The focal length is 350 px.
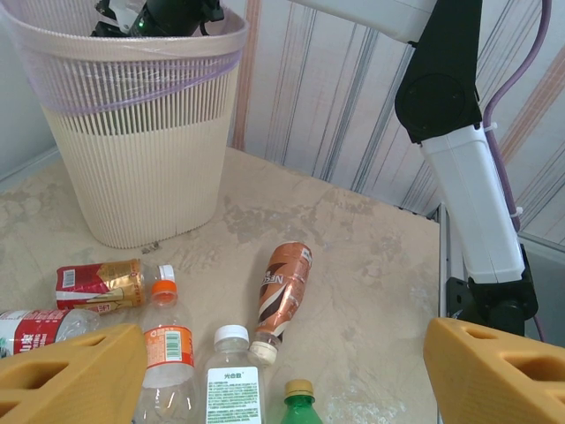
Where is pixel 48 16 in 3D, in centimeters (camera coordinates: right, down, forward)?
(-29.9, -25.1, 44.2)

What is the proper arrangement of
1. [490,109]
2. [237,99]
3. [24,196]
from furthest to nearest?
[237,99] > [24,196] > [490,109]

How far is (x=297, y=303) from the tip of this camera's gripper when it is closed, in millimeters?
358

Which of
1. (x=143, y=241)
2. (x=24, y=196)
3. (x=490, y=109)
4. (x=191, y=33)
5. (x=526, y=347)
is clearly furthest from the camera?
(x=24, y=196)

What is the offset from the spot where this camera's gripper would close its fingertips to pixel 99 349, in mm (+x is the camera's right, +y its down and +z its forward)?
(-40, -4, -19)

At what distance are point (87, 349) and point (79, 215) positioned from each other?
0.533 m

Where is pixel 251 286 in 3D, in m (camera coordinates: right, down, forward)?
(-0.040, 0.110, 0.494)

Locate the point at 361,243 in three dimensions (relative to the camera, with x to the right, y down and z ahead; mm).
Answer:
(144, 58, 600)

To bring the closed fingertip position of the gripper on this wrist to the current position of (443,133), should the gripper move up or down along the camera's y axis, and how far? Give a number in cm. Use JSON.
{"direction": "up", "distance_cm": 10.5}

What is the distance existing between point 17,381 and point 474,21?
1.088ft

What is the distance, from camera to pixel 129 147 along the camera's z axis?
1.275ft

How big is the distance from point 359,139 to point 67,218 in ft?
1.809

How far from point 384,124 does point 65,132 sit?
1.784 ft

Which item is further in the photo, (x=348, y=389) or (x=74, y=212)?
(x=74, y=212)

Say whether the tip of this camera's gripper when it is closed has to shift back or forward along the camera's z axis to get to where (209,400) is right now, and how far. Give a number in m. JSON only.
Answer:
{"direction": "forward", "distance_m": 0.242}

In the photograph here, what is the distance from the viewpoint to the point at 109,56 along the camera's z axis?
30.8 cm

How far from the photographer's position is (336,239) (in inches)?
23.42

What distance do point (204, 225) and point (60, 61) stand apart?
1.034ft

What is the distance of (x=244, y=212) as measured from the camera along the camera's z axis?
23.91 inches

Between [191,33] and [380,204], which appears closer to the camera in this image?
[191,33]

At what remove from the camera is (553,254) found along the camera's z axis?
26.18 inches

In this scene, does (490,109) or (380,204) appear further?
(380,204)

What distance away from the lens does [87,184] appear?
0.418 meters

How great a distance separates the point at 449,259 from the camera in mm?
607

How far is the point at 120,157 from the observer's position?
0.394 m

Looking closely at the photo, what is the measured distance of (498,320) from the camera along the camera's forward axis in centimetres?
40.0

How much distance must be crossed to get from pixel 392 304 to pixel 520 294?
0.558 ft
